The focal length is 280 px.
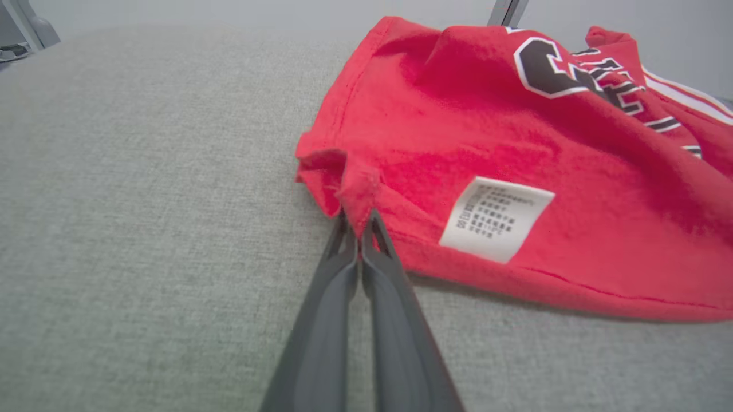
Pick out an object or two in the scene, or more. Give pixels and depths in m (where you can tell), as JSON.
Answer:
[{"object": "white care label", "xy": [495, 219]}, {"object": "red cloth", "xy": [515, 143], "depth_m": 0.160}]

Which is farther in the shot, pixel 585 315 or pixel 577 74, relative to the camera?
pixel 577 74

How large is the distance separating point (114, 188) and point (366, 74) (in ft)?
0.579

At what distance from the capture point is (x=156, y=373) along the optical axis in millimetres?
90

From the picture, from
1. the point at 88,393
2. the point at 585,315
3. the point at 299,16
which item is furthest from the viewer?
the point at 299,16

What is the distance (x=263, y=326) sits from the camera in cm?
10.2

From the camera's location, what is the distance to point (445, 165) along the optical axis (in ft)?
0.492

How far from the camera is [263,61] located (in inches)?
9.51

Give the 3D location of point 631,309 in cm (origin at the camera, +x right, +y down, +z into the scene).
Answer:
(11.6, 4.9, 11.8)

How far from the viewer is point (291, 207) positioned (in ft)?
0.445

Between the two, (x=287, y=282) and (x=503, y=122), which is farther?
(x=503, y=122)

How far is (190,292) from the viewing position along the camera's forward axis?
106 millimetres

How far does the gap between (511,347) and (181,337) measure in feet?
0.401

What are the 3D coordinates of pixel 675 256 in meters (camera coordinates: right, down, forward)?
(0.153, 0.030, 0.132)

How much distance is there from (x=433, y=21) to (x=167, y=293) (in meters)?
0.639

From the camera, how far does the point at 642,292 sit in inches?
4.78

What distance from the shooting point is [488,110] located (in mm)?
183

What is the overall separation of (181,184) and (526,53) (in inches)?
8.02
